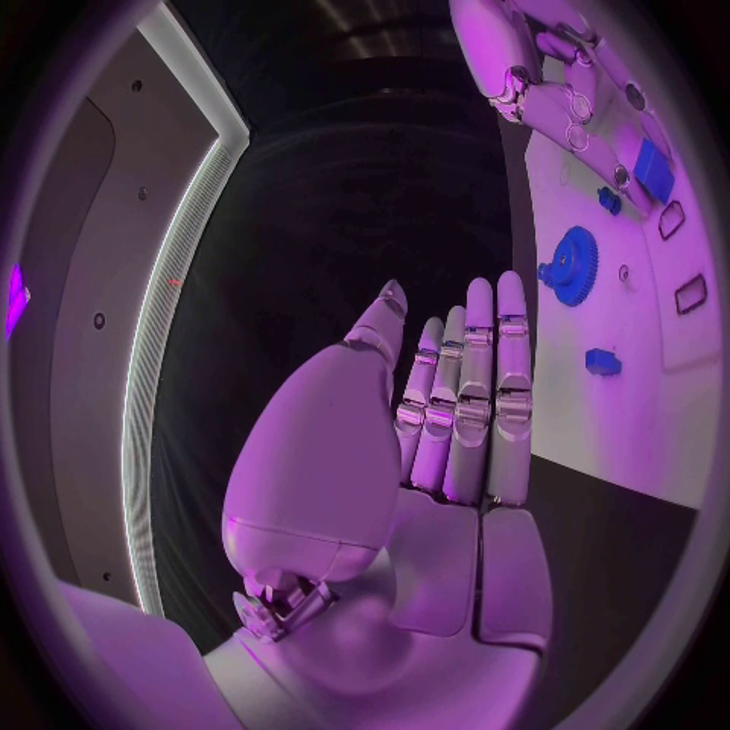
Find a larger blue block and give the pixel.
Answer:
[653, 169]

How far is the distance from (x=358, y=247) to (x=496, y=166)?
557 millimetres

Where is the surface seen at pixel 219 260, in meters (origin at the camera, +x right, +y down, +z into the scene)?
(-0.760, -0.428, 0.852)

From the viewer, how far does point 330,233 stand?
0.651 meters

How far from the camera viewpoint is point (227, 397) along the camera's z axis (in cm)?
69.2

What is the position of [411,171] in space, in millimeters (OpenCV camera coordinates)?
(154, -547, 598)

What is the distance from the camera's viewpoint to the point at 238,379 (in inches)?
27.03

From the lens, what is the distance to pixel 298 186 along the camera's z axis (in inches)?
29.54

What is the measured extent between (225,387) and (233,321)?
0.712 ft

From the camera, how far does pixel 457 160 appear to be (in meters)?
0.555

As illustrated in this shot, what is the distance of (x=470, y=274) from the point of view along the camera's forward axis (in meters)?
0.501

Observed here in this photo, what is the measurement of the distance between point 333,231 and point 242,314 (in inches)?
17.39

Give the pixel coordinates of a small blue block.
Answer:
[601,361]

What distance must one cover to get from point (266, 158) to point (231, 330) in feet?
2.857

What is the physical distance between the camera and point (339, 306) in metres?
0.599

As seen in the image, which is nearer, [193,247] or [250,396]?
[250,396]

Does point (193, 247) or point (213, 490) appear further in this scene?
point (193, 247)

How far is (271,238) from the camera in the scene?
0.744m
